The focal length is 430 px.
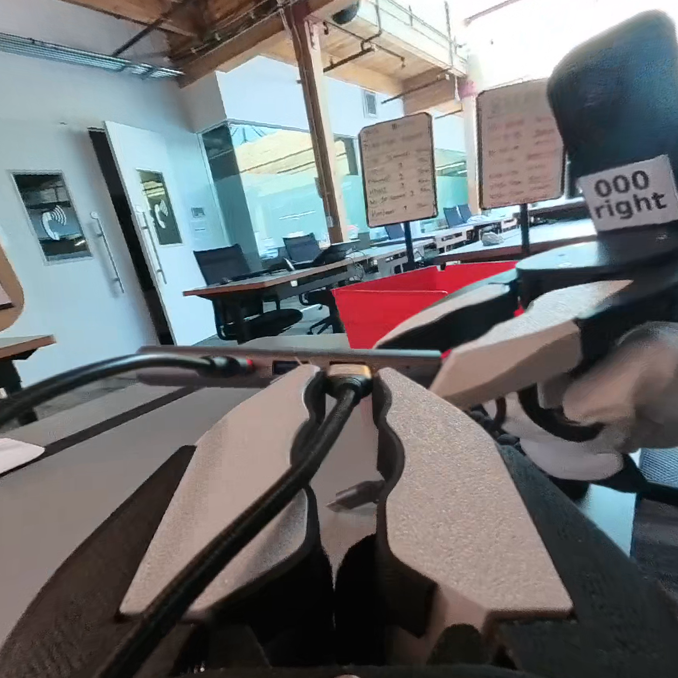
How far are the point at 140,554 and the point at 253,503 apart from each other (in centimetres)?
2.0

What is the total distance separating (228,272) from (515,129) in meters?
2.437

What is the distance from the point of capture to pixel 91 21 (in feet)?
15.944

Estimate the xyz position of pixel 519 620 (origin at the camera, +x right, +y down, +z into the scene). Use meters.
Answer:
(0.026, 0.040, 0.056)

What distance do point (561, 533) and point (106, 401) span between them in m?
0.755

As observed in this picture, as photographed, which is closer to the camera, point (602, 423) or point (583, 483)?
point (602, 423)

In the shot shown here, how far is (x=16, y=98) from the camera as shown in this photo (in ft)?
14.404

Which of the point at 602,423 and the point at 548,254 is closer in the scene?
the point at 602,423

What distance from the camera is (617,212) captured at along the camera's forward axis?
213mm

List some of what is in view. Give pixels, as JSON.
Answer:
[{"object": "hub", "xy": [281, 364]}]

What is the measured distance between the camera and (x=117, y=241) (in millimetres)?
5016

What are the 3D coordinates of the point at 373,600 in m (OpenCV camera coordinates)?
(0.017, 0.131, 0.197)

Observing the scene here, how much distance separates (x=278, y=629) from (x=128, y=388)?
0.766 m

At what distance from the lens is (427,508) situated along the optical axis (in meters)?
0.075

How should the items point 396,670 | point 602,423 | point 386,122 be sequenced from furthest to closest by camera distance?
point 386,122 > point 602,423 > point 396,670

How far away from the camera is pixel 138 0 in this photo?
4.758 metres

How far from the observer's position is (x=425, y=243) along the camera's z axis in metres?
4.415

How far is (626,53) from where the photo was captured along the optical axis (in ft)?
0.578
